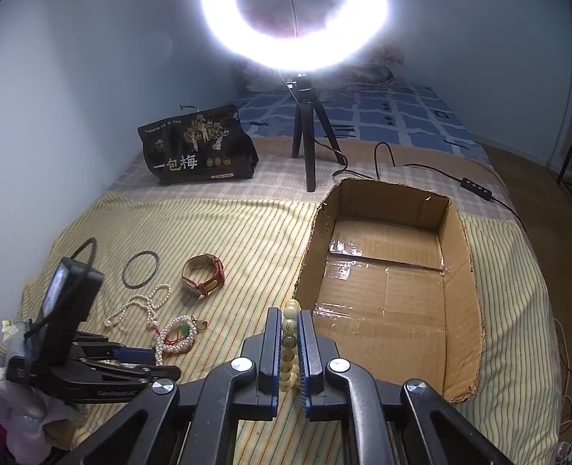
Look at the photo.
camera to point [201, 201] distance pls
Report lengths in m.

roughly 0.44 m

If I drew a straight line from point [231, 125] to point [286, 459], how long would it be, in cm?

roughly 48 cm

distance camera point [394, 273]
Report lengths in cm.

roughly 28 cm

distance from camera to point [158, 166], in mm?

roughly 485 mm

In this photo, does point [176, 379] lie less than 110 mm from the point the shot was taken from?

no

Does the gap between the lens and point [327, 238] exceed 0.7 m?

no

